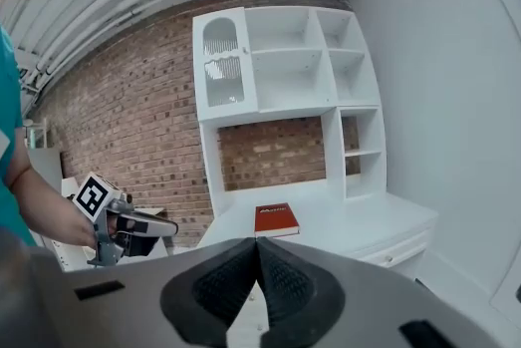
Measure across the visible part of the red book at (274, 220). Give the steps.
Real size ≈ 17.4 cm
Endpoints: (255, 220), (296, 220)
Size in the image = 296 - 255 = 41 px
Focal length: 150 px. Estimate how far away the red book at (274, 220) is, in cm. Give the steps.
Distance = focal length * real size / size in the image = 150 * 17.4 / 41 = 63.7 cm
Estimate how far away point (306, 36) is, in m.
0.78
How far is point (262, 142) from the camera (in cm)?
102.3
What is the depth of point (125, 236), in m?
0.20
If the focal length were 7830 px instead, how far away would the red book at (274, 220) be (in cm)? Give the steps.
Distance = focal length * real size / size in the image = 7830 * 17.4 / 41 = 3323.0 cm
